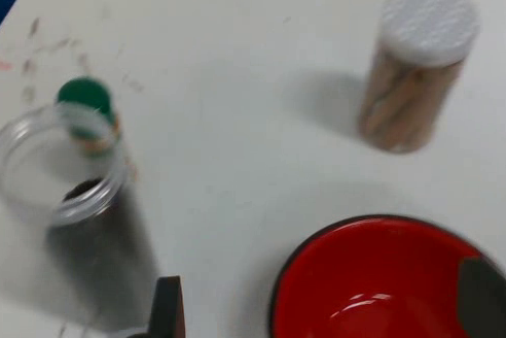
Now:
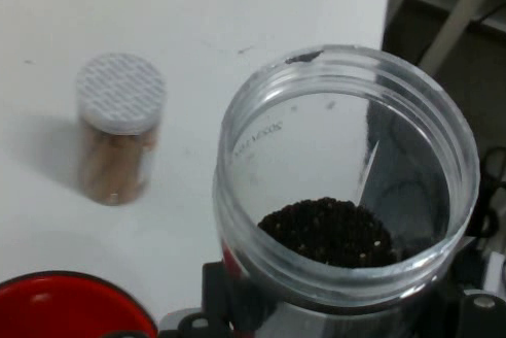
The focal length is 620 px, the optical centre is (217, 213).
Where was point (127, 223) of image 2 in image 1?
[417, 170]
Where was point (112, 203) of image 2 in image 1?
[398, 151]
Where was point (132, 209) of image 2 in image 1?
[420, 156]
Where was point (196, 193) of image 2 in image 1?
[487, 134]
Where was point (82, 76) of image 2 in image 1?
[389, 9]
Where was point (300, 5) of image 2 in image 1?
out of view
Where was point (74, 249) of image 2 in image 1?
[368, 199]
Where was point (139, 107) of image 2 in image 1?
[455, 33]
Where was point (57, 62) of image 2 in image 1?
[316, 18]
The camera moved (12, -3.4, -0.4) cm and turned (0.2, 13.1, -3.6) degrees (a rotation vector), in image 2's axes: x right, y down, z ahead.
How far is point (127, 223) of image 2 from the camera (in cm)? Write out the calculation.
In image 1: (417, 170)
Lens distortion: small
With the camera's turn undone = (417, 170) rotated by (-0.2, -13.1, 3.6) degrees = (271, 182)
Shift in x = 271 - 127 = 144 px
Pixels from centre = 271 - 217 = 54 px
Depth = (focal length * move right - pixels from centre * move ahead) / shift = (620 * 12 - 54 * (-0.4)) / 144 = (7440 - (-21.6)) / 144 = 7461.6 / 144 = 51.8 cm
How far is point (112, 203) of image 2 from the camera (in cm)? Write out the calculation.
In image 1: (398, 151)
Lens distortion: small
With the camera's turn undone = (398, 151) rotated by (-0.2, -13.1, 3.6) degrees = (255, 162)
Shift in x = 255 - 112 = 143 px
Pixels from centre = 255 - 217 = 38 px
Depth = (focal length * move right - pixels from centre * move ahead) / shift = (620 * 12 - 38 * (-0.4)) / 143 = (7440 - (-15.2)) / 143 = 7455.2 / 143 = 52.1 cm
